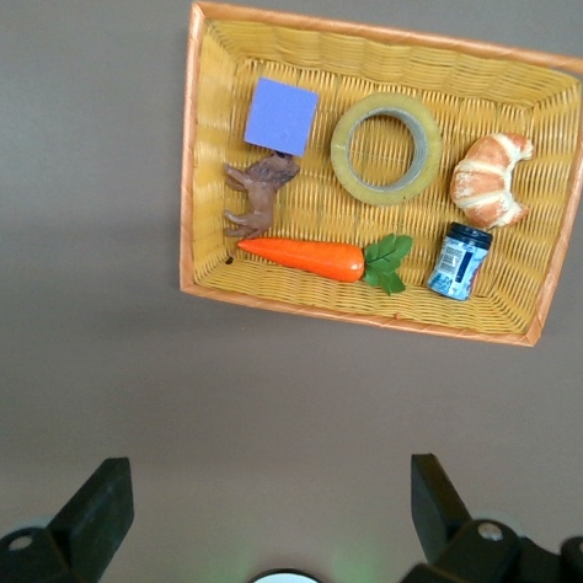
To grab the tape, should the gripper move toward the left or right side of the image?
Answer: Right
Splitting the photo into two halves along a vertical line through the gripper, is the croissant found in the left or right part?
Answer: Right
